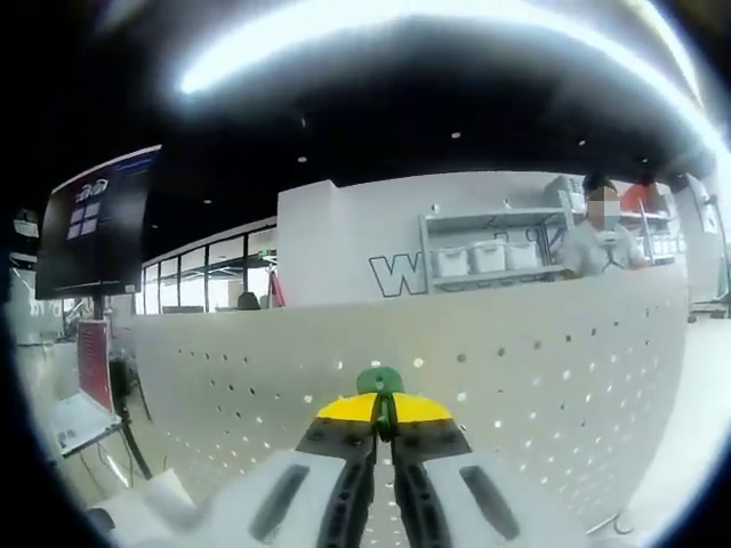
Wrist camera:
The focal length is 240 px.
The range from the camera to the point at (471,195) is 2.6 meters.
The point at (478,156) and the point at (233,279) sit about 4.2 meters from each other.
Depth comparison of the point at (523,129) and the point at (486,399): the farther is the point at (523,129).
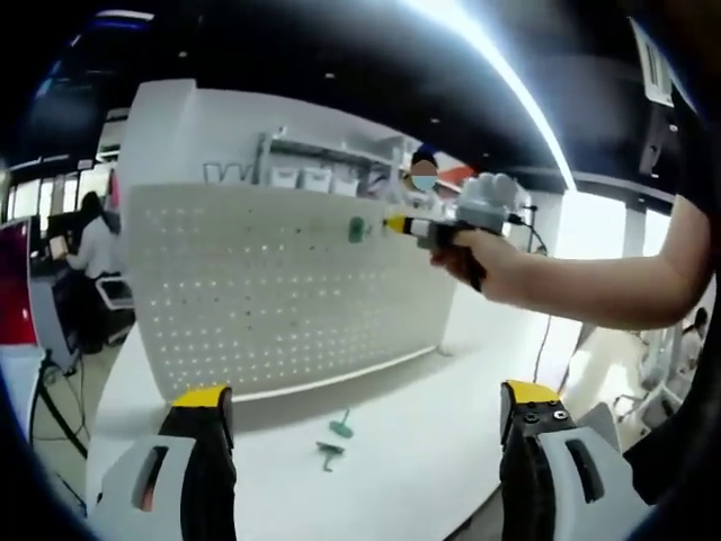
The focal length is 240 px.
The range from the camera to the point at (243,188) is 0.3 meters.
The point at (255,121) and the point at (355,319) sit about 2.8 meters from each other.
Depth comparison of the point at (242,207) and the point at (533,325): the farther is the point at (533,325).
